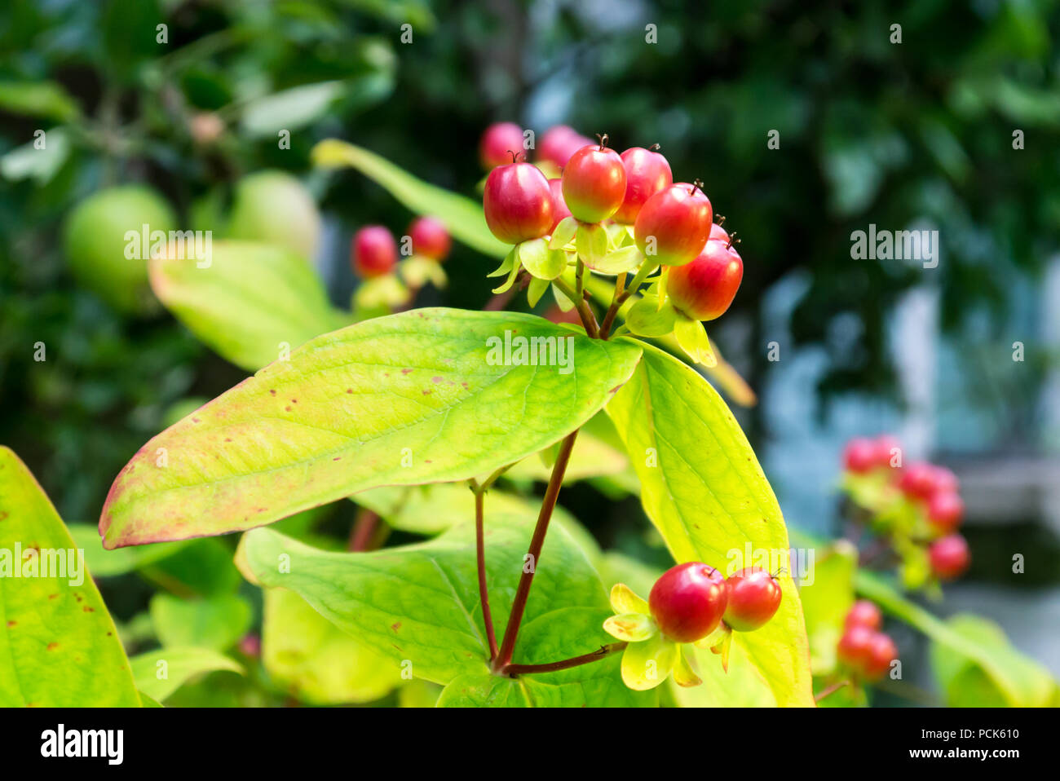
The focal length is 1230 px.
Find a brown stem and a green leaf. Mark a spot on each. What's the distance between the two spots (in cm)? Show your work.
Brown stem: at (536, 552), depth ≈ 19.9 cm
Green leaf: at (363, 424), depth ≈ 18.1 cm
Offset across the image ≈ 3.3 cm
Depth offset = 19.9 - 18.1 = 1.8 cm
Straight-line distance = sqrt(offset across the image^2 + depth offset^2) = sqrt(3.3^2 + 1.8^2) = 3.8 cm
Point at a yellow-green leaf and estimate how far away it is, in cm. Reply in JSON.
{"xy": [713, 499], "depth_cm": 19.6}
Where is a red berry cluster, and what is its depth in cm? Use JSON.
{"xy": [613, 201], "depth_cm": 19.1}
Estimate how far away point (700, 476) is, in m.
0.20
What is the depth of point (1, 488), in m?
0.18
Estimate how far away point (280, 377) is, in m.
0.18
